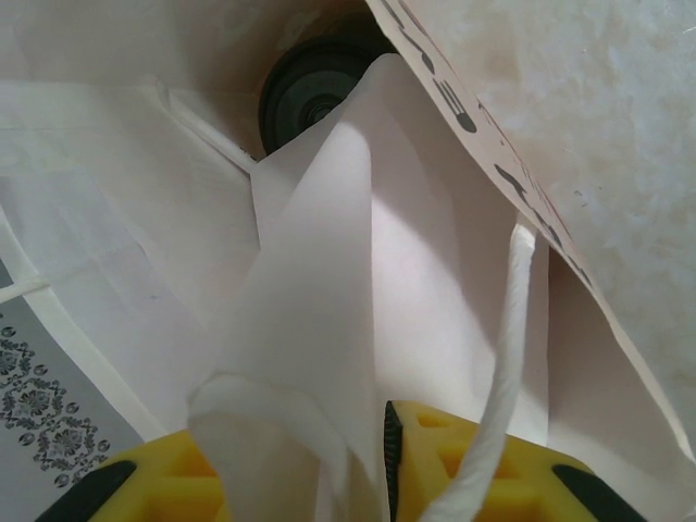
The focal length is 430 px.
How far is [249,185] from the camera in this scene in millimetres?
234

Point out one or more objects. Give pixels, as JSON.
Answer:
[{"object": "folded white paper sheet", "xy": [317, 306]}]

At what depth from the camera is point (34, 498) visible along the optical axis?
445 millimetres

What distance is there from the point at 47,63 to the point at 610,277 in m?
0.358

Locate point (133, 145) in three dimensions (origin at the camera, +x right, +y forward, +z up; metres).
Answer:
(-0.094, 0.192, 0.054)

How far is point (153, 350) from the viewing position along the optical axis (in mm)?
154

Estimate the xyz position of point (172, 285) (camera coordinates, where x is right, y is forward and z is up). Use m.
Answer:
(-0.069, 0.176, -0.009)

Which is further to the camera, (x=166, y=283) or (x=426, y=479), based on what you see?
(x=166, y=283)

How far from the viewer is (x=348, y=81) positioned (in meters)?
0.216

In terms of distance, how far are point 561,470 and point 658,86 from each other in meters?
0.307

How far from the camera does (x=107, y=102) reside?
18.8cm

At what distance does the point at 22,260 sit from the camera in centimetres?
13.8

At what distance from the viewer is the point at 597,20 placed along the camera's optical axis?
0.892 feet

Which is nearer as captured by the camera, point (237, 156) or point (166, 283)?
point (166, 283)

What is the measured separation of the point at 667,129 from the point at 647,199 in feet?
0.151

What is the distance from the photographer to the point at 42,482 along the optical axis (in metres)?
0.457

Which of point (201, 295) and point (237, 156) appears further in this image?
point (237, 156)
